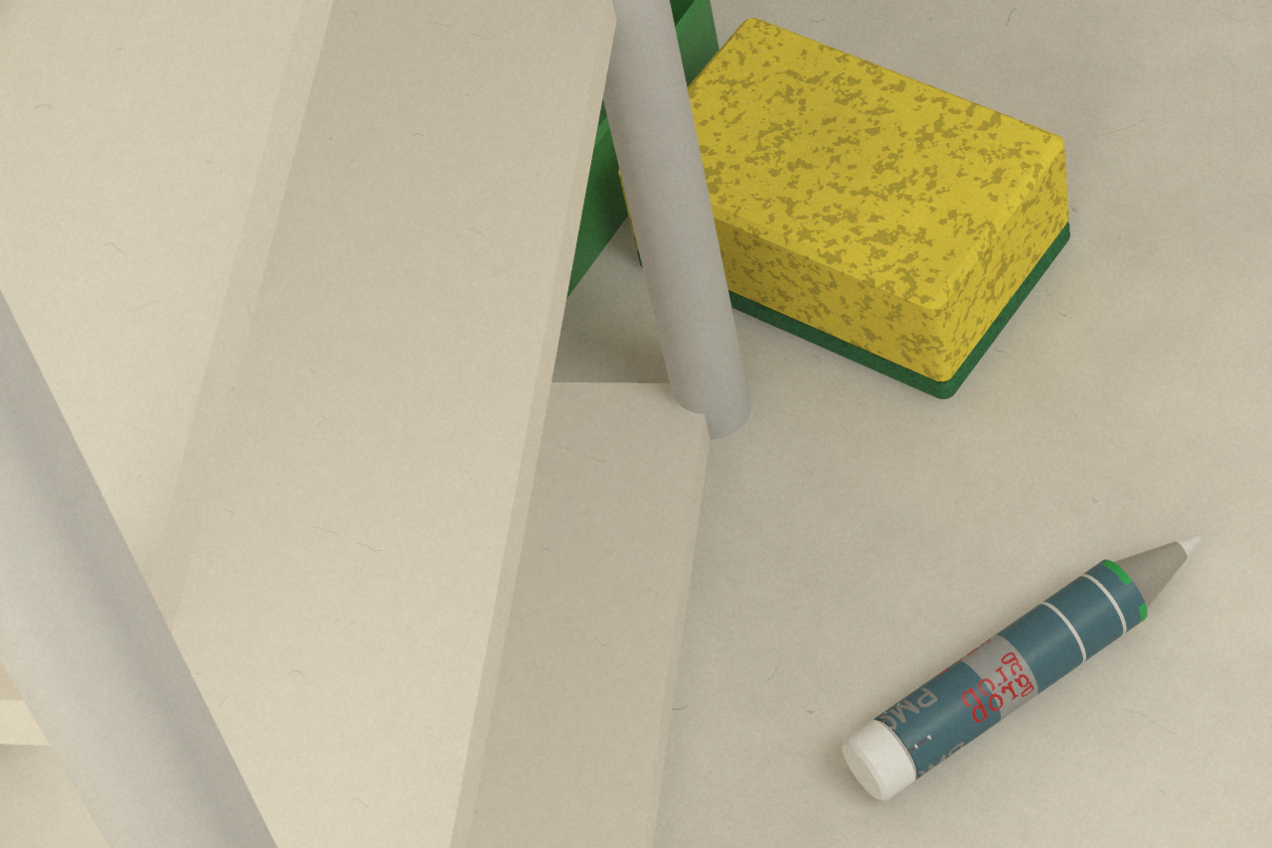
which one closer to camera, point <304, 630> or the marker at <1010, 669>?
Point <304, 630>.
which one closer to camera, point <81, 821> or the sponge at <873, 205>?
Point <81, 821>.
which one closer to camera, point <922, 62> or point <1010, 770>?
Point <1010, 770>.
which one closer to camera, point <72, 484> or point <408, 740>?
Point <72, 484>.
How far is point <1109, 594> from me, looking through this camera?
68.2 centimetres.
